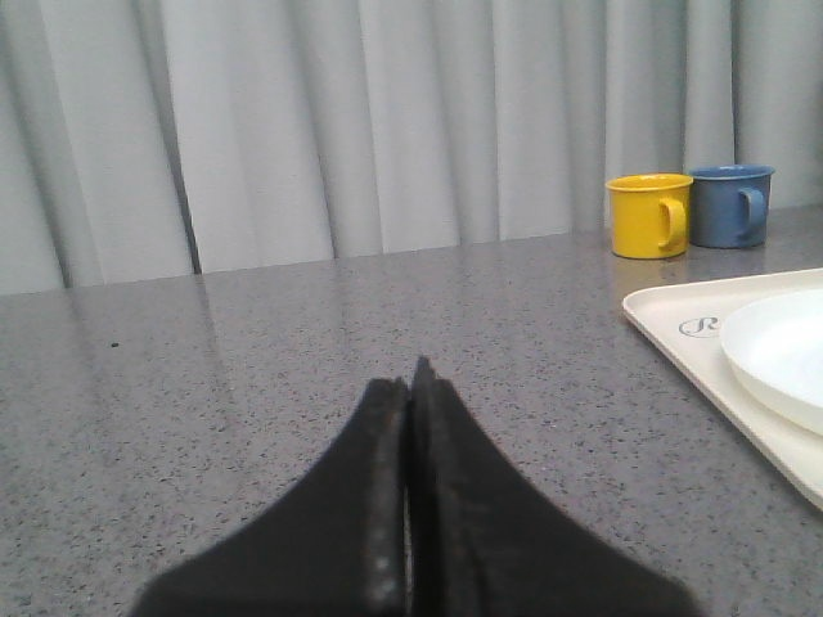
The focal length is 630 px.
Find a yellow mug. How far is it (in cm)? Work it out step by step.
Pixel: (650, 202)
Edge pixels: (612, 215), (687, 215)
Span in the image = 687 - 612 = 75 px
Physical span ~ 6.9 cm
Distance from the camera = focal length * physical span / span in the image = 630 * 6.9 / 75 = 58.0 cm
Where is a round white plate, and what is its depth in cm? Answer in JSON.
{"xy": [769, 337], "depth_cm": 38.1}
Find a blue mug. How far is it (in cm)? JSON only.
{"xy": [729, 193], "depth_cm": 58.3}
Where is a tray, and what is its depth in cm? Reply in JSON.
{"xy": [682, 318], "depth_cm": 44.1}
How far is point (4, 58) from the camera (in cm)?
65.7
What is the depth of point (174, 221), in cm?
70.9
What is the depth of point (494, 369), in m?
0.397
